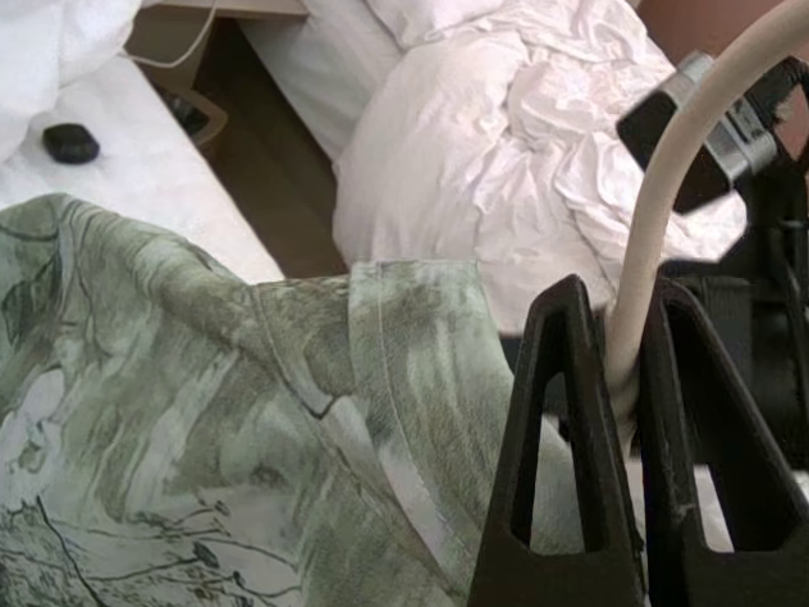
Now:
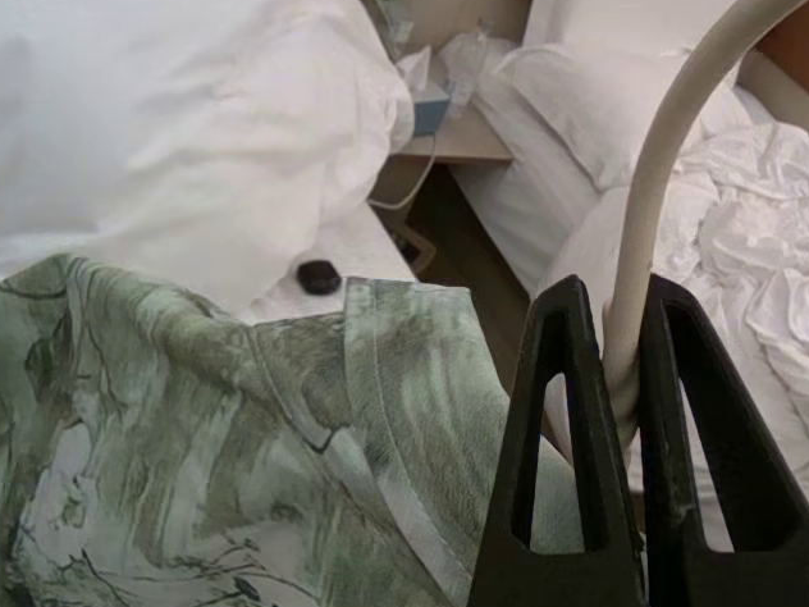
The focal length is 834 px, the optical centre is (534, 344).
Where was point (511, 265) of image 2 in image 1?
[313, 133]
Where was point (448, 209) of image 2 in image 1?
[241, 71]
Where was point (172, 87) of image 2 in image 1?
out of view
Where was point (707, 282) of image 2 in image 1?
[516, 147]
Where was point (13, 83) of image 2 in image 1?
out of view
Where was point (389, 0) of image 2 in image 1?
out of view
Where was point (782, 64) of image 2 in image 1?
out of view
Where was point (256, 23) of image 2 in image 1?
out of view
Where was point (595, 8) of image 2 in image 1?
out of view
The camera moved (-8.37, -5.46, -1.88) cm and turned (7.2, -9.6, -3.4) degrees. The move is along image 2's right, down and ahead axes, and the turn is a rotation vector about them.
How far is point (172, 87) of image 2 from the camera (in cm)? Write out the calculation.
Match in image 1: out of view, so can't triangulate
Depth ≈ 87.7 cm
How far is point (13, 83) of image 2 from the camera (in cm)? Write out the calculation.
Match in image 1: out of view, so can't triangulate
Depth ≈ 76.6 cm
